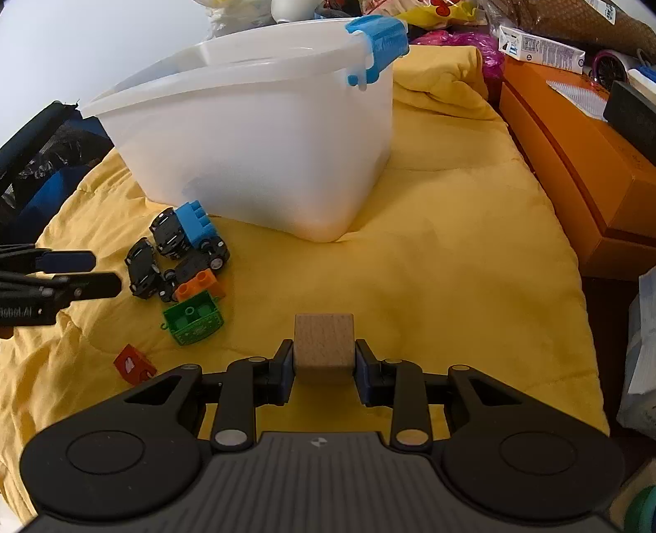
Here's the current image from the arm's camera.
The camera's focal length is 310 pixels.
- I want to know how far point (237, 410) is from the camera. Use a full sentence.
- Looking through the camera, point (237, 410) is about 6.6 cm away.
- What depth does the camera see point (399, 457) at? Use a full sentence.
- Point (399, 457) has a depth from the camera of 5.0 cm.
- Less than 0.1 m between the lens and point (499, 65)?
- no
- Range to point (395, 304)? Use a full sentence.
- Point (395, 304) appears at a camera distance of 18.9 cm.
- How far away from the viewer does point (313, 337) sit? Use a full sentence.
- The camera sees point (313, 337) at a depth of 12.9 cm.
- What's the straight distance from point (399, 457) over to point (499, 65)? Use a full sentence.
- The Euclidean distance from point (399, 457) to point (499, 65) measures 49.2 cm.
